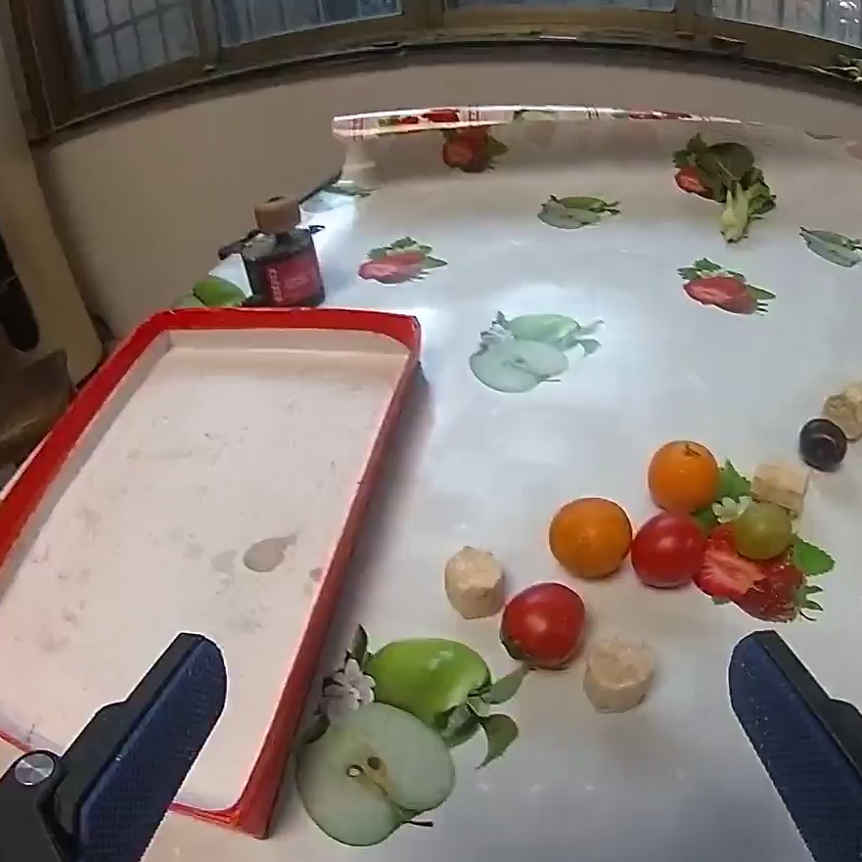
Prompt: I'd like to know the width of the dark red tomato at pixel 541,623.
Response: 0.032 m

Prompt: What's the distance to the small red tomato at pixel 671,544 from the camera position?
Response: 0.251 m

